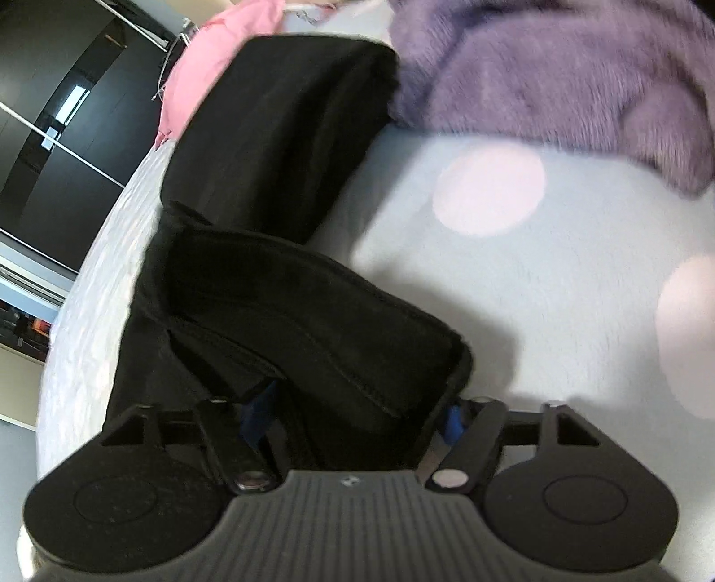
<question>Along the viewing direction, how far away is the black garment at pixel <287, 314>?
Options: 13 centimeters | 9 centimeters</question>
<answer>13 centimeters</answer>
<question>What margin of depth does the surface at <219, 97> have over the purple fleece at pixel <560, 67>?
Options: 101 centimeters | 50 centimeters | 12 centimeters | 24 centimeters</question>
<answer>12 centimeters</answer>
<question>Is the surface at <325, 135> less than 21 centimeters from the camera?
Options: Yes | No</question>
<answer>Yes</answer>
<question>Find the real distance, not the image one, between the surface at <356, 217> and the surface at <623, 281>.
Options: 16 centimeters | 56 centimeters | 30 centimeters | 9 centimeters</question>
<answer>16 centimeters</answer>
